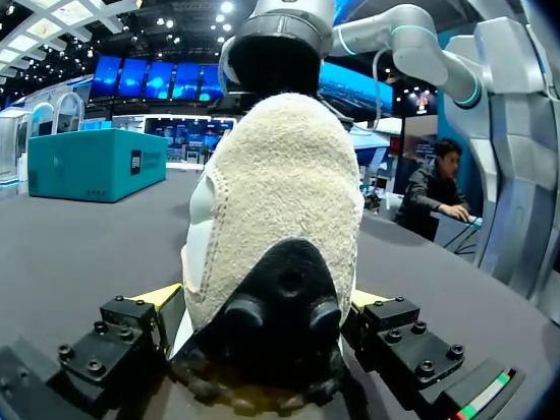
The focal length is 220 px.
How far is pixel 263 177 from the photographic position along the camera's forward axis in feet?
0.200

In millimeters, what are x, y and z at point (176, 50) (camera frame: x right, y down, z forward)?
(-2702, -4320, 4096)

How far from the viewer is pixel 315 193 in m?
0.062

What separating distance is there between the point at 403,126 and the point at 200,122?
4993 mm

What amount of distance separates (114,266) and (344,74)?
287.0 cm

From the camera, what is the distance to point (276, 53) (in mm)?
119

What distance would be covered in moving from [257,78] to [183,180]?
603mm

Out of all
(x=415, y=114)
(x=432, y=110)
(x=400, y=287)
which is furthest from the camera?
(x=415, y=114)

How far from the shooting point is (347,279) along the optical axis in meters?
0.067

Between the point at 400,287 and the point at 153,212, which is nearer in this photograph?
the point at 400,287

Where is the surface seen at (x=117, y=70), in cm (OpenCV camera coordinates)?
(-454.3, -401.8, 381.1)

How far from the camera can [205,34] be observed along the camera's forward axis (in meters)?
3.962

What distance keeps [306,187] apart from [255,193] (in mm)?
15

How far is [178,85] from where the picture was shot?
14.661 ft

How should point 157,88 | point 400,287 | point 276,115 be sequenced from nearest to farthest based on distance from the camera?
point 276,115, point 400,287, point 157,88

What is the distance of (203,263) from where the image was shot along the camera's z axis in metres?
0.061

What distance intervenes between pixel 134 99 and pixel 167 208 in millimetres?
6186

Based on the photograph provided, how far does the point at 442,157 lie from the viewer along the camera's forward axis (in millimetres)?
1143

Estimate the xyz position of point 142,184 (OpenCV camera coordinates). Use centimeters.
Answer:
(-33.6, -6.3, 44.8)

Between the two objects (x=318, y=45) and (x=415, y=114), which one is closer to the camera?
(x=318, y=45)

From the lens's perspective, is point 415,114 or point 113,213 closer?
point 113,213

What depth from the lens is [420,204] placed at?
111.9cm

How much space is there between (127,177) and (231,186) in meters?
0.428
